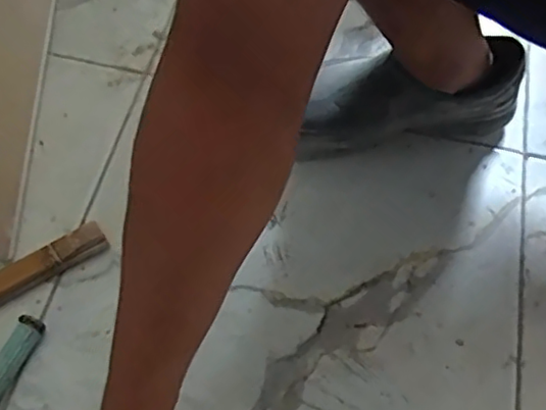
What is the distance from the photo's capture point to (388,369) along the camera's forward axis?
537 mm

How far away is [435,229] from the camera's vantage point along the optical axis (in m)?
0.61

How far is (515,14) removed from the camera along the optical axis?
0.45 metres

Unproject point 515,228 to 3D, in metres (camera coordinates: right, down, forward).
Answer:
(0.230, 0.024, 0.620)

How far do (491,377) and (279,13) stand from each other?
0.37m

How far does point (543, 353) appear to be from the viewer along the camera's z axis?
559mm

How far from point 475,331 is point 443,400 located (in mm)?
70

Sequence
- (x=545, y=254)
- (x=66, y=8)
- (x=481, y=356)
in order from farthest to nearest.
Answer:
1. (x=66, y=8)
2. (x=545, y=254)
3. (x=481, y=356)

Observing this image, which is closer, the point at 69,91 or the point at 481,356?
the point at 481,356

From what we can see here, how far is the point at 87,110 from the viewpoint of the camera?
0.65 metres

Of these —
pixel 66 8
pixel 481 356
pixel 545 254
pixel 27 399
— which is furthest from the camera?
pixel 66 8

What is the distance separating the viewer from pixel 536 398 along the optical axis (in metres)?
0.54

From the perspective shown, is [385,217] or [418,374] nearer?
[418,374]

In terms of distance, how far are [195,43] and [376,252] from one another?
0.32 meters

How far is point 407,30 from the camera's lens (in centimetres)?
55.0

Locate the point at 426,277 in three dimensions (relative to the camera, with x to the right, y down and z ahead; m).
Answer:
(0.138, 0.067, 0.583)

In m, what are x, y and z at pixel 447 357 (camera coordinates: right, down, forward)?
(0.149, 0.131, 0.548)

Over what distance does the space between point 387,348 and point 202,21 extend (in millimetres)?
335

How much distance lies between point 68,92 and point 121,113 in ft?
0.20

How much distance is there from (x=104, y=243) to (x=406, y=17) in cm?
32.1

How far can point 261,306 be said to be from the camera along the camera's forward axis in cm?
55.3

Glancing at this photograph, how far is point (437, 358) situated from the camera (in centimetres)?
54.7

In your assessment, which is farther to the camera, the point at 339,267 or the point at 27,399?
the point at 339,267
